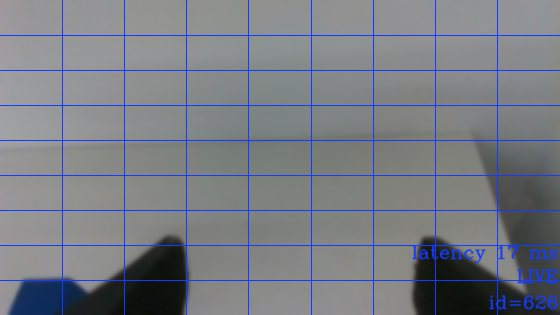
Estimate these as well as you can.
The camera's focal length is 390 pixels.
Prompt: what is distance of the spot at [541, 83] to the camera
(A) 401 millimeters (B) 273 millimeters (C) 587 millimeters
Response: C

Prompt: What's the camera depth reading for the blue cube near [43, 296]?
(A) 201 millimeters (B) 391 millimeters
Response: B

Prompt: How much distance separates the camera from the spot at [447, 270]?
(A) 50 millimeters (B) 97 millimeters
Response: B

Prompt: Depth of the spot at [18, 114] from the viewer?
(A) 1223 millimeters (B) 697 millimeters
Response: B

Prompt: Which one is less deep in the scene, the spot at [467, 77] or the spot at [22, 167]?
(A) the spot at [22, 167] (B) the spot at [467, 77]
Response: B

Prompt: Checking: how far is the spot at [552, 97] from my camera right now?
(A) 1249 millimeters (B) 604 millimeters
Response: B

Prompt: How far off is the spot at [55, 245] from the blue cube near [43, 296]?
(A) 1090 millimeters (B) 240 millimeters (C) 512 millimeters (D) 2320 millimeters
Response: B

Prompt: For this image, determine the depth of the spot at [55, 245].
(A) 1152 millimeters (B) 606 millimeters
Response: B

